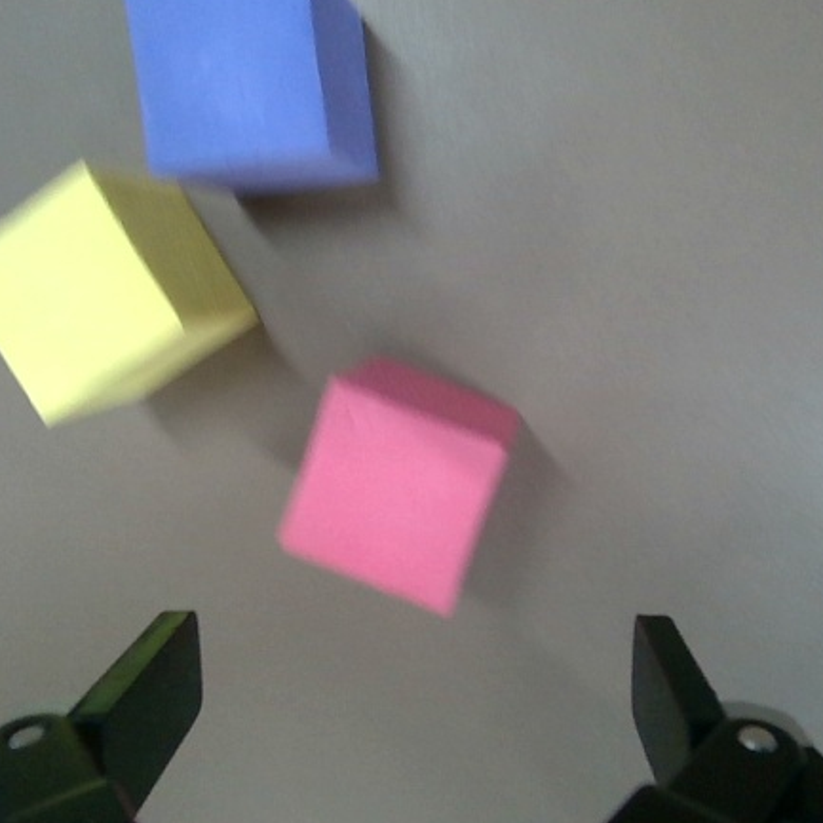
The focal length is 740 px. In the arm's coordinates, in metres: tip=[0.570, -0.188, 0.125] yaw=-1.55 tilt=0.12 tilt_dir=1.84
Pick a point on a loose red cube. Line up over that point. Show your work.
Loose red cube: pixel (401, 485)
Where the gripper would land: (456, 545)
Offset right in the image ≈ -0.017 m
Offset up in the image ≈ 0.019 m
Image right, in the arm's axes = (cos(yaw), sin(yaw)) = (cos(-1.55), sin(-1.55)) = (0.021, -1.000)
Image up, in the arm's axes = (-sin(yaw), cos(yaw)) = (1.000, 0.021)
Move = offset right × image right + offset up × image up = -0.017 × (0.021, -1.000) + 0.019 × (1.000, 0.021) = (0.019, 0.017) m
Goal = tip + move = (0.570, -0.188) + (0.019, 0.017) = (0.589, -0.171) m
Length of the move = √(0.019² + 0.017²) = 0.025 m
Lined up before moving (within 0.02 m)? 0.025 ≥ 0.02, so no
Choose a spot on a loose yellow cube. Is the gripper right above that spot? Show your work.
Loose yellow cube: pixel (97, 289)
Where the gripper would land: (456, 545)
Offset right in the image ≈ -0.114 m
Offset up in the image ≈ 0.083 m
Image right, in the arm's axes = (cos(yaw), sin(yaw)) = (cos(-1.55), sin(-1.55)) = (0.021, -1.000)
Image up, in the arm's axes = (-sin(yaw), cos(yaw)) = (1.000, 0.021)
Move = offset right × image right + offset up × image up = -0.114 × (0.021, -1.000) + 0.083 × (1.000, 0.021) = (0.081, 0.116) m
Goal = tip + move = (0.570, -0.188) + (0.081, 0.116) = (0.651, -0.072) m
Length of the move = √(0.081² + 0.116²) = 0.141 m
Lined up (within 0.02 m)? 0.141 ≥ 0.02, so no
